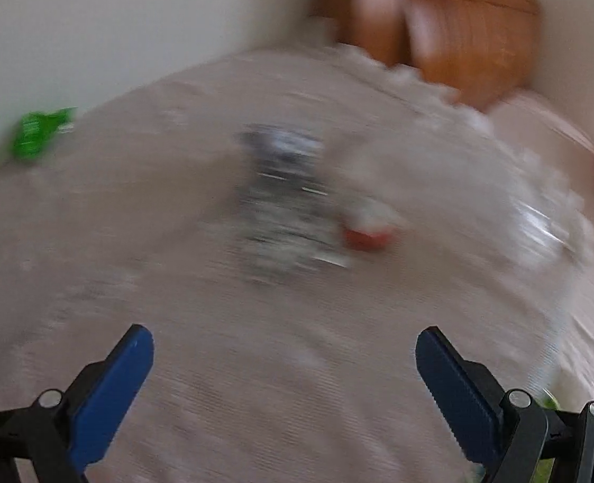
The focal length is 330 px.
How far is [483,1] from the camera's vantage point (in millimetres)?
608

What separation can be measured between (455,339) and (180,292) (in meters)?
0.216

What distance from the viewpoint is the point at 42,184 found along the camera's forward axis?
28.8 cm

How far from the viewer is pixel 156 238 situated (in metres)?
0.258

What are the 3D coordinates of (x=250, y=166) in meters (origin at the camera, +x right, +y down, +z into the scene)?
(-0.045, -0.073, 0.310)

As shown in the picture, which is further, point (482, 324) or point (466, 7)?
point (466, 7)

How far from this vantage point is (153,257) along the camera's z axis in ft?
0.812

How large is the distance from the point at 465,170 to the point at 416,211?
10.5 centimetres

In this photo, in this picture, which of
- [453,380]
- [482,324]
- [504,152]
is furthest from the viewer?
[504,152]

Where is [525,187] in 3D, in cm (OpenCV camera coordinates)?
(27.7, -6.5, 31.9)

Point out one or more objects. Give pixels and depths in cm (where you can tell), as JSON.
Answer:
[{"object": "green wrapper", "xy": [39, 132], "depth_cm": 30.6}, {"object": "lace-covered table", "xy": [269, 428]}]

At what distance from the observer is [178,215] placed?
27.2 centimetres

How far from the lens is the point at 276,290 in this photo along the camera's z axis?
0.242 metres

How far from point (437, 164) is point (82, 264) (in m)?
0.370

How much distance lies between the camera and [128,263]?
24.2 cm

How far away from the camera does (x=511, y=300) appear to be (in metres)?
0.248

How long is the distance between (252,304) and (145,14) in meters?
0.412

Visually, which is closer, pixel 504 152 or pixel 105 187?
pixel 105 187
